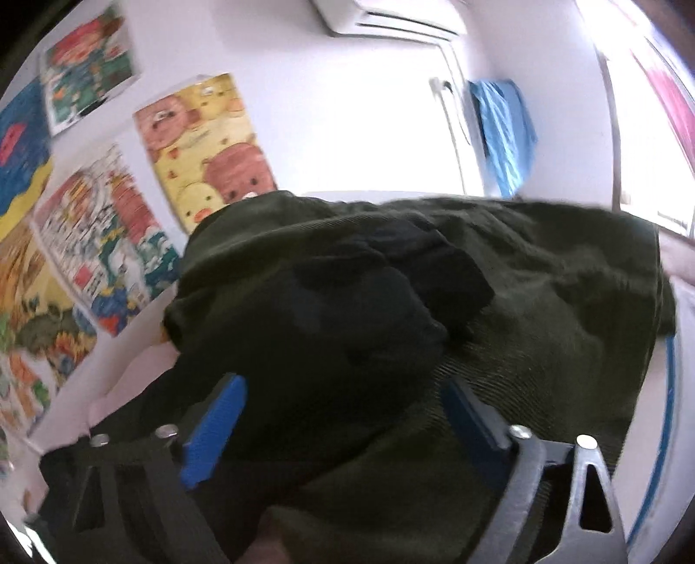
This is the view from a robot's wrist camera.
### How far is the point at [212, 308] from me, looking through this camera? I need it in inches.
Depth: 10.4 inches.

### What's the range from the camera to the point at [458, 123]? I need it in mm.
I'd say 805 millimeters.

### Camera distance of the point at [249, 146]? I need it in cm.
The point at [249, 146] sits about 61.0 centimeters away.

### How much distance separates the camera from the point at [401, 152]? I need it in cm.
Close to 86.7 centimeters.

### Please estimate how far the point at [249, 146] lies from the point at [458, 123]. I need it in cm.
It comes to 78.6 centimeters.

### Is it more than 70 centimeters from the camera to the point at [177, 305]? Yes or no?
No.

